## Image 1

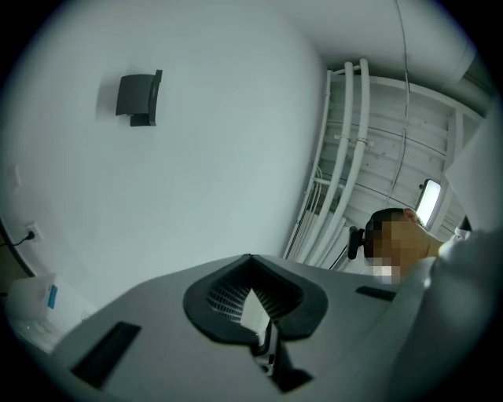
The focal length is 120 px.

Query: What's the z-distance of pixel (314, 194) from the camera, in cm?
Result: 134.7 cm.
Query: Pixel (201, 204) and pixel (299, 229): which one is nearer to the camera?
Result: Pixel (201, 204).
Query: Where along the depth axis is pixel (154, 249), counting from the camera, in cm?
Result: 51.1 cm.
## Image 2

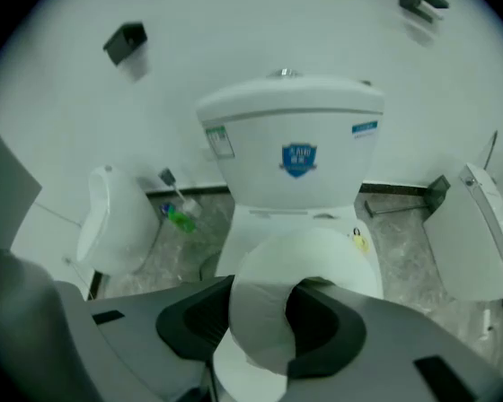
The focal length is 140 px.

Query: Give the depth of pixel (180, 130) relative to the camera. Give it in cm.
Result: 68.0 cm.
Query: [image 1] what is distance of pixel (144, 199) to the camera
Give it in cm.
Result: 43.5 cm.
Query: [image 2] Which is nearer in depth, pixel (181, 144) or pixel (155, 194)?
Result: Pixel (181, 144).
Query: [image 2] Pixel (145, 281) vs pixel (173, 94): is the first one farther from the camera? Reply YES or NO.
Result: YES.
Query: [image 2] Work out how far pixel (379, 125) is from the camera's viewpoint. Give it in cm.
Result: 16.8 cm.
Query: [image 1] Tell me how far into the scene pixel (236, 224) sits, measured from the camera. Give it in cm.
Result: 84.1 cm.
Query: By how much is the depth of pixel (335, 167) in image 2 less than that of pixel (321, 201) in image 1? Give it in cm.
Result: 109.2 cm.
